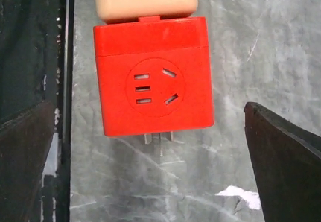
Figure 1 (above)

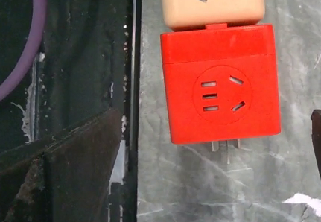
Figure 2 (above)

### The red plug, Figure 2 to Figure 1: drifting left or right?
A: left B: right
A

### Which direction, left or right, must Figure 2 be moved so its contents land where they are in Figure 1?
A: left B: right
A

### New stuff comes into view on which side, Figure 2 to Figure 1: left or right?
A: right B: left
A

